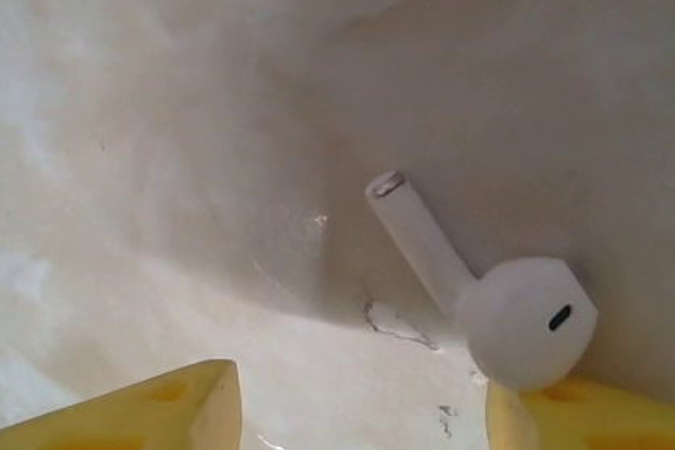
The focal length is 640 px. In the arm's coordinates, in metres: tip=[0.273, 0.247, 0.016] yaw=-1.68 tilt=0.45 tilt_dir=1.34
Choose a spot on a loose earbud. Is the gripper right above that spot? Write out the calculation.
Loose earbud: pixel (524, 314)
Going straight down, the gripper lands at: (386, 360)
Offset right in the image ≈ 0.020 m
Offset up in the image ≈ 0.018 m
Image right, in the arm's axes = (cos(yaw), sin(yaw)) = (cos(-1.68), sin(-1.68)) = (-0.109, -0.994)
Image up, in the arm's axes = (-sin(yaw), cos(yaw)) = (0.994, -0.109)
Move = offset right × image right + offset up × image up = 0.020 × (-0.109, -0.994) + 0.018 × (0.994, -0.109) = (0.016, -0.022) m
Goal = tip + move = (0.273, 0.247) + (0.016, -0.022) = (0.289, 0.225) m
Distance to move = √(0.016² + (-0.022)²) = 0.027 m
Lined up (within 0.02 m)? 0.027 ≥ 0.02, so no
